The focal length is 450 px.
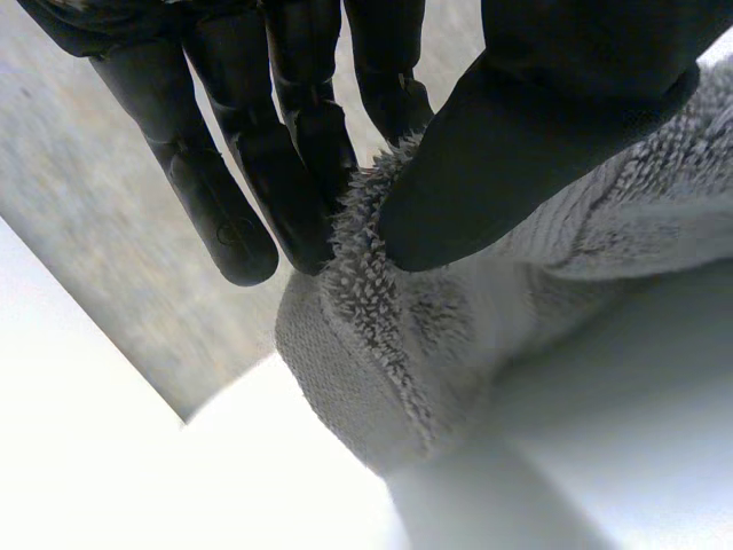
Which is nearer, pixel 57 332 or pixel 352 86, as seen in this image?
pixel 57 332

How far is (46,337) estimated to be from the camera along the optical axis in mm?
505

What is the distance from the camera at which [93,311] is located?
2.035 feet

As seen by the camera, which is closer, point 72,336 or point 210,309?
point 72,336

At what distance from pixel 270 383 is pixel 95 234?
31.7cm

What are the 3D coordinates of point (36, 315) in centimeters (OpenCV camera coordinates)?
(-38.5, 4.3, 51.7)

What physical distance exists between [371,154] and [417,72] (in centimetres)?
13.6

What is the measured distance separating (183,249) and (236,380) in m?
0.208

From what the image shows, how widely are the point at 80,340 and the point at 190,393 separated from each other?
17.2 cm

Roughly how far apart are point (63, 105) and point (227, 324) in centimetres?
35.6

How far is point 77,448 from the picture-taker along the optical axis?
442mm

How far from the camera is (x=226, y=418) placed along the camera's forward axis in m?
0.545

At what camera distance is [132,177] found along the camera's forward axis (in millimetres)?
604

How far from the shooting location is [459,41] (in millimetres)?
658

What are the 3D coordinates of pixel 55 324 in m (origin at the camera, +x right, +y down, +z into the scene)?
(-0.375, 0.055, 0.536)

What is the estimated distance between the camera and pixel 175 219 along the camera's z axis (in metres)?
0.623

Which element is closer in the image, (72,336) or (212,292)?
(72,336)

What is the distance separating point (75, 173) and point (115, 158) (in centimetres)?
5.5

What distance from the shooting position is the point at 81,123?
1.912ft

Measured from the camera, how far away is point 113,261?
0.617 m

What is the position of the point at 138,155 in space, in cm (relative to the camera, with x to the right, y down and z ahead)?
(-30.9, -16.6, 60.1)
